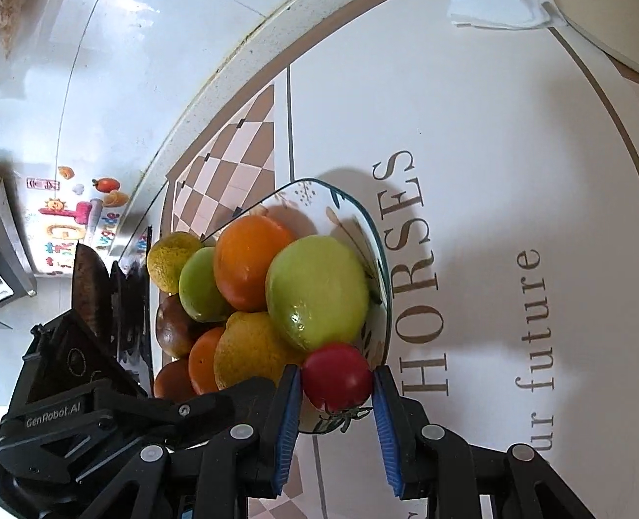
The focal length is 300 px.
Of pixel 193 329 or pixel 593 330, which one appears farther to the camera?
pixel 193 329

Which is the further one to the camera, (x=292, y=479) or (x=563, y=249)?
(x=292, y=479)

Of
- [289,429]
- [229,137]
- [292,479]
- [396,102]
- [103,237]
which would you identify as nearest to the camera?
[289,429]

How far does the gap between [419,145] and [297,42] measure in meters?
0.224

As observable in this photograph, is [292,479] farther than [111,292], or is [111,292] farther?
[111,292]

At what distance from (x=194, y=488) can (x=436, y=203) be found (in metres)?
0.163

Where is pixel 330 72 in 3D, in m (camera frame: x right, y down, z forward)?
(0.007, -0.166, 0.231)

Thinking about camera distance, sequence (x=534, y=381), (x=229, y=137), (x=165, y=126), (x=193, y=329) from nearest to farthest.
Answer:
(x=534, y=381) → (x=193, y=329) → (x=229, y=137) → (x=165, y=126)

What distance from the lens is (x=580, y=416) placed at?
0.084m

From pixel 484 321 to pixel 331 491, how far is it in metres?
0.162

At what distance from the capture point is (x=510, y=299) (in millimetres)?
120

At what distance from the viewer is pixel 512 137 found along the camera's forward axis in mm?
126

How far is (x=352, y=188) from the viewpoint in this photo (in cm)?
19.6

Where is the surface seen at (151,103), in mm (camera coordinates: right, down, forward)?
(-235, -226, 339)

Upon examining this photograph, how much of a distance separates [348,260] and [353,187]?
0.252 ft

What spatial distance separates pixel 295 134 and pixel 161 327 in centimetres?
20.9

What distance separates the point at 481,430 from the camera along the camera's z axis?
11.7 centimetres

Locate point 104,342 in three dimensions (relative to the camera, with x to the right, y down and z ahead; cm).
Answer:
(-42.2, 14.5, 46.5)

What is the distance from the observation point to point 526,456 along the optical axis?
0.173 feet

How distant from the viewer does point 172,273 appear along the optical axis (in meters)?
0.245

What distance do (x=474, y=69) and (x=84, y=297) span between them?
2.027 ft

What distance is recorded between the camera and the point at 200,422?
0.126m

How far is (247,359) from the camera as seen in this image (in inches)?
5.89
